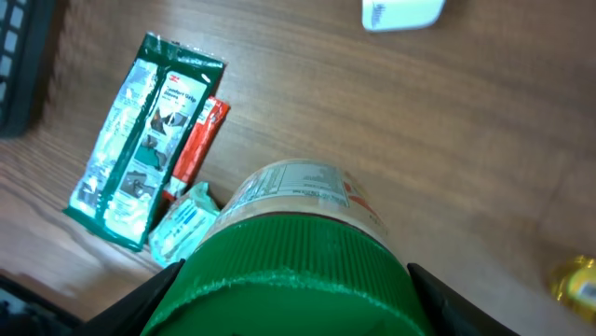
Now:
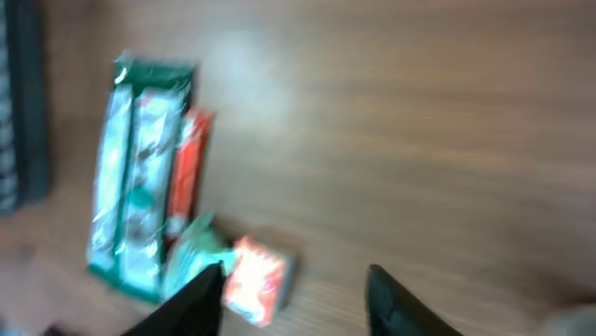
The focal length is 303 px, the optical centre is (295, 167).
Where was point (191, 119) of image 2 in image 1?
[212, 103]
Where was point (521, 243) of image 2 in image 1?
[424, 234]
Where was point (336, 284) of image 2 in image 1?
hidden
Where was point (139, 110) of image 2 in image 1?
[162, 84]
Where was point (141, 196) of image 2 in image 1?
[147, 155]
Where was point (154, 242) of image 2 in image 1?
[150, 196]
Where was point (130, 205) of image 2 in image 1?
[132, 162]
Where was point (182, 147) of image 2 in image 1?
[198, 124]
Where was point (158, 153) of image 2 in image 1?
[175, 124]
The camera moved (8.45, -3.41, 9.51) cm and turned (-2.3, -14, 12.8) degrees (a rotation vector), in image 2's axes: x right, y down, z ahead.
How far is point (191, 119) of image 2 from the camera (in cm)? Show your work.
Match in image 1: (212, 103)
Lens distortion: small
Corrected for the turn = (212, 103) rotated by (2.3, 14, -12.8) degrees = (274, 104)
Shift in x = 274 - 191 = 83 px
Pixels from centre = 274 - 295 = -21 px
Depth = (focal length * move right - pixels from centre * move ahead) / shift = (303 * 8.45 - (-21) * 9.51) / 83 = (2560.35 - (-199.71)) / 83 = 2760.06 / 83 = 33.3 cm
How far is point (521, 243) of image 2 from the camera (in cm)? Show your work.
Match in image 1: (424, 234)
Lens distortion: small
Corrected for the turn = (424, 234) rotated by (2.3, 14, -12.8) degrees = (535, 187)
Shift in y = 187 - 243 = -56 px
Pixels from centre = 187 - 167 = 20 px
Depth = (focal length * move down - pixels from centre * move ahead) / shift = (303 * (-3.41) - 20 * 9.51) / (-56) = (-1033.23 - 190.2) / (-56) = -1223.43 / (-56) = 21.8 cm
